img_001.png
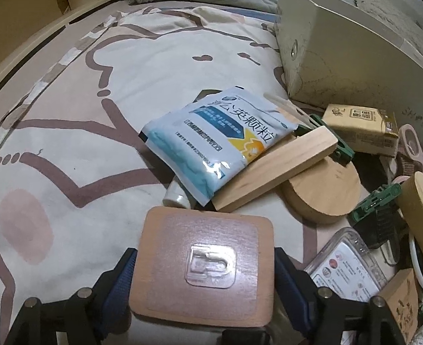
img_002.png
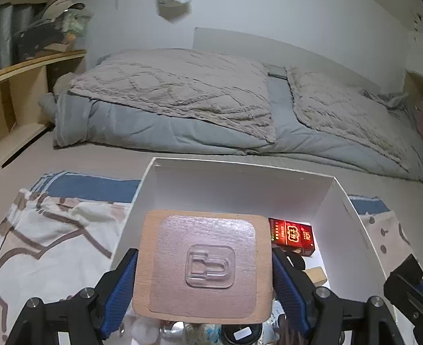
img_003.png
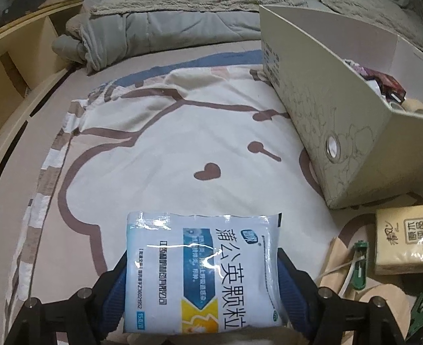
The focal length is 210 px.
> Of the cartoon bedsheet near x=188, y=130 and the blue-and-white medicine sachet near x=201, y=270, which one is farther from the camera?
The cartoon bedsheet.
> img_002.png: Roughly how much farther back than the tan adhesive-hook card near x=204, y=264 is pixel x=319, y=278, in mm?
140mm.
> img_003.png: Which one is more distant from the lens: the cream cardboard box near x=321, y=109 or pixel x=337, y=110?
The cream cardboard box near x=321, y=109.
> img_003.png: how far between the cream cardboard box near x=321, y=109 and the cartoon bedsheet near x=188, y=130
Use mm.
149mm.
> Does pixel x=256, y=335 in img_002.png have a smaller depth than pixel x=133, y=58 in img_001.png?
Yes.
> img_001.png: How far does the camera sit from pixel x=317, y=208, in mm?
118mm.
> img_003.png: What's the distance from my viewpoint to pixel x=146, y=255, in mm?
90mm.
